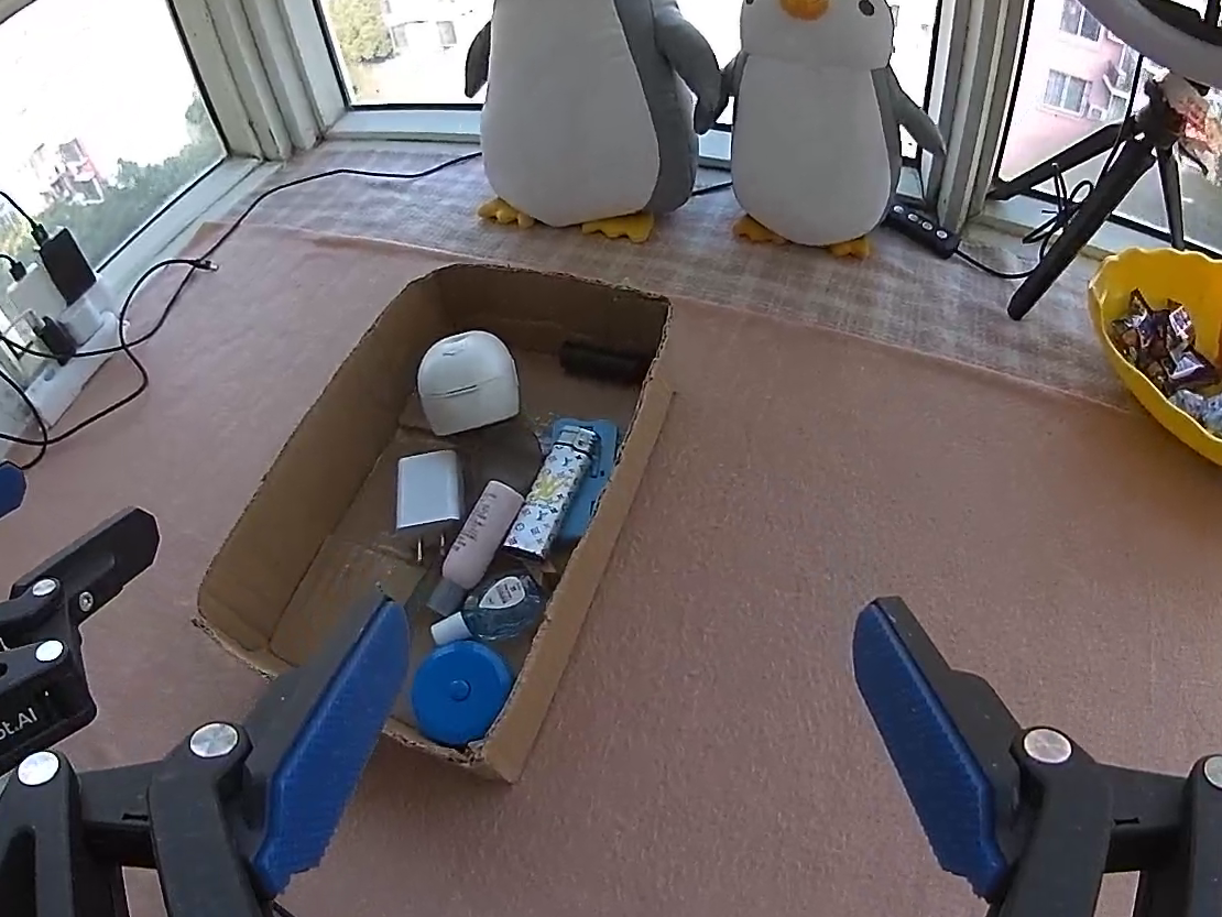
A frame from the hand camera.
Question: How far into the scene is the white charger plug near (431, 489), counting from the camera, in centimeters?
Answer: roughly 34.7 cm

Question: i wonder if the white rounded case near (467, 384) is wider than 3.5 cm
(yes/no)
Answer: yes

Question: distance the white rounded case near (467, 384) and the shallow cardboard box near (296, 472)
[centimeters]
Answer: roughly 10.6 cm

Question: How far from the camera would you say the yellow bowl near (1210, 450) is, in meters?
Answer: roughly 0.296 m

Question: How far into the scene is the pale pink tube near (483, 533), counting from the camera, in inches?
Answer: roughly 12.7 in

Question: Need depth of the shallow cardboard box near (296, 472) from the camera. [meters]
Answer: roughly 0.333 m

